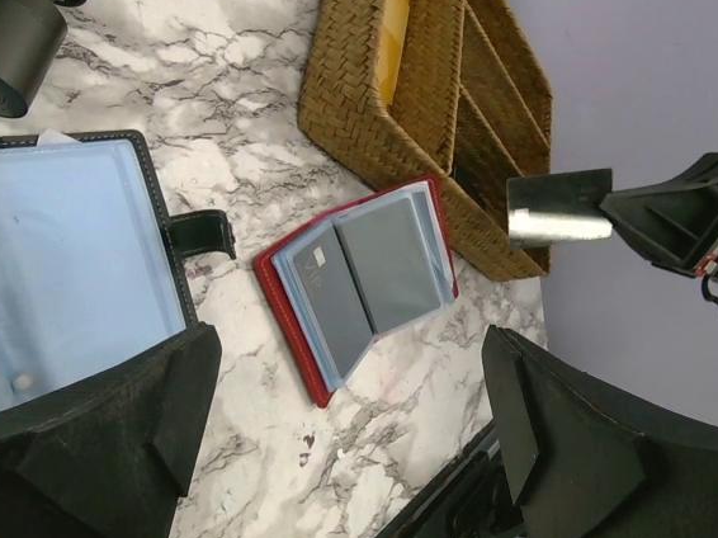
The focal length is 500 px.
What distance is the point at 300,109 from the camera at?
31.9 cm from the camera.
Checking: how far is the point at 485,90 from my camera right now?
50.7 cm from the camera.
Looking at this photo, what's the depth of the point at 684,264?
I'd estimate 36.8 cm.
how far apart the point at 485,90 and the point at 519,109
~5.0 cm
Give the depth of the point at 600,478 relative to the camera.
Its depth is about 7.4 cm.
depth of the point at 515,510
Roughly 47.4 cm from the viewpoint.
How far does the point at 300,109 sit from the point at 684,264?
30.5 cm
